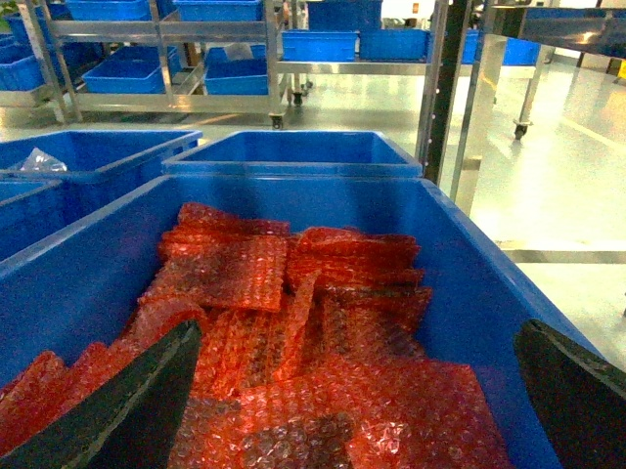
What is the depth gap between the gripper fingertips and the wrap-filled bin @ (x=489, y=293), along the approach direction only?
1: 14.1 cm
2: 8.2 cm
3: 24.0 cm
1
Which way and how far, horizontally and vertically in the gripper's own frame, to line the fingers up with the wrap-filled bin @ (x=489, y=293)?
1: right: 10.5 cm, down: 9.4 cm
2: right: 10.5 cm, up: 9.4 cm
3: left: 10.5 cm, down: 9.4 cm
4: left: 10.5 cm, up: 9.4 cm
1
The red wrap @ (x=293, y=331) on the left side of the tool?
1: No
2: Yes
2
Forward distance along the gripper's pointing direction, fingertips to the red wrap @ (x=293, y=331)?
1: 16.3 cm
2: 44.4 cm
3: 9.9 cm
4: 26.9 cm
1
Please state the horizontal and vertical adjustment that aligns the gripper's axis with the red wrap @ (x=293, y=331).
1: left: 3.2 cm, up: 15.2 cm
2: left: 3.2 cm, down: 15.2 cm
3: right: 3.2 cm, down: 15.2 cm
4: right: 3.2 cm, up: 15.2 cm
2
